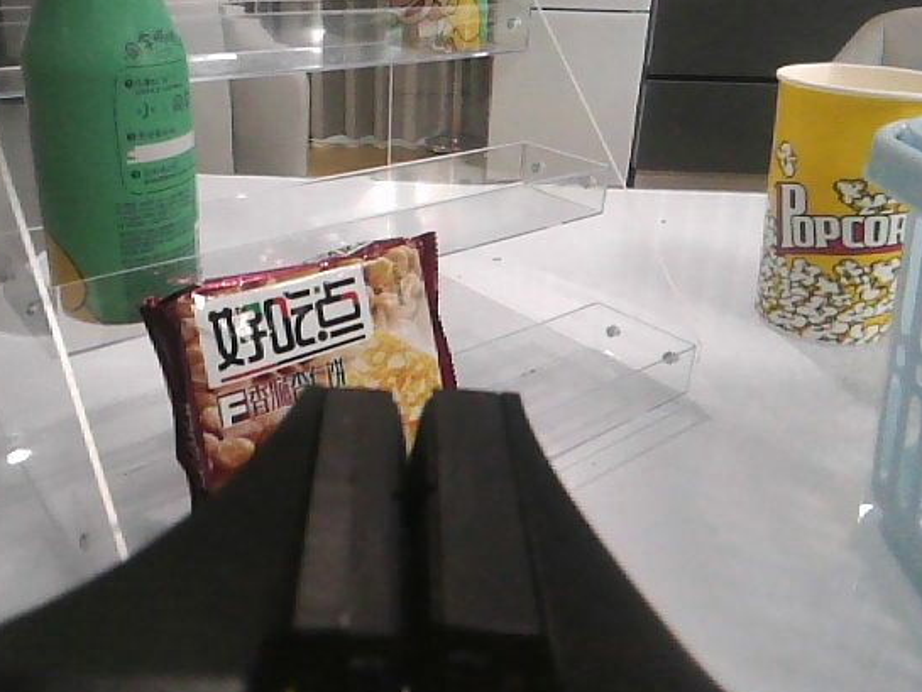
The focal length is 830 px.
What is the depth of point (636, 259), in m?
0.732
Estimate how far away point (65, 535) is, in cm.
38.5
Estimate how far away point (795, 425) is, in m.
0.487
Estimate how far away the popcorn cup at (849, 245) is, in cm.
59.5
